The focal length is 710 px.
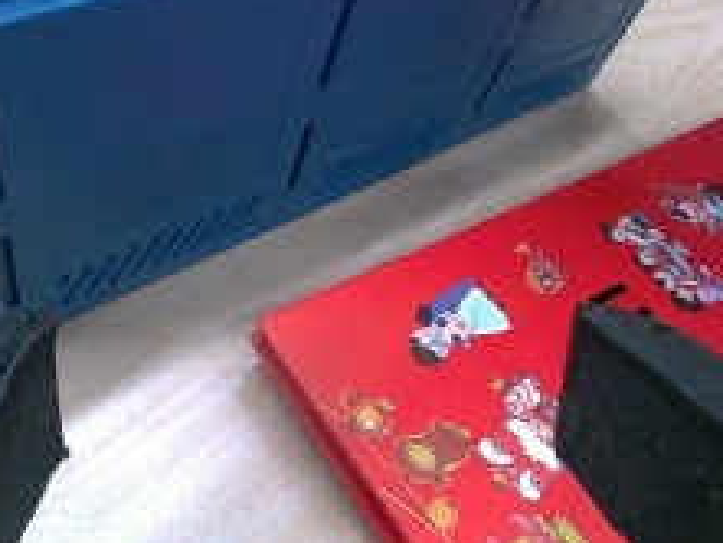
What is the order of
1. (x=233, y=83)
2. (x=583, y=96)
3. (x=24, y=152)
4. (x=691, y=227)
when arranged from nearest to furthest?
1. (x=24, y=152)
2. (x=233, y=83)
3. (x=691, y=227)
4. (x=583, y=96)

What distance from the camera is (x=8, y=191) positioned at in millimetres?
127

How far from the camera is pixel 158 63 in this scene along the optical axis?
133 mm

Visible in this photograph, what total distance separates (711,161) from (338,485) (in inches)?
6.63

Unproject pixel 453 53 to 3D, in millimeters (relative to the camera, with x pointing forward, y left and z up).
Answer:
(212, -25, 62)

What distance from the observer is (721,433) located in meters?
0.07

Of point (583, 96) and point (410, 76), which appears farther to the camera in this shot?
point (583, 96)

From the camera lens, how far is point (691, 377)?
3.26 inches

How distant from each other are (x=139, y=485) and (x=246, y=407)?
0.110ft

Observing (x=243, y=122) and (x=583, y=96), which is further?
(x=583, y=96)

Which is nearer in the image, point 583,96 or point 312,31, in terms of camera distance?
point 312,31

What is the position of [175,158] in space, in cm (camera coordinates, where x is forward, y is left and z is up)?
(15.6, 4.2, 2.5)

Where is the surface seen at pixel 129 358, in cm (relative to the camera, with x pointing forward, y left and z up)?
(17.3, 5.9, -2.2)

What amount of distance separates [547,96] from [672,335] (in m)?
0.22

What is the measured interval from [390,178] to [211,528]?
0.13 m

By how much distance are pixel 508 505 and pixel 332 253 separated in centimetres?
9.1

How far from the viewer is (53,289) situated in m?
0.16

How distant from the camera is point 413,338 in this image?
176 millimetres

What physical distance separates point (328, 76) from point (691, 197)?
0.419 ft

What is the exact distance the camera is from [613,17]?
0.915 ft

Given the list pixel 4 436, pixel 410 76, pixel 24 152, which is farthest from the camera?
pixel 410 76

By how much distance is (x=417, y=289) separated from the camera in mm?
186

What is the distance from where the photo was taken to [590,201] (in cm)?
22.5
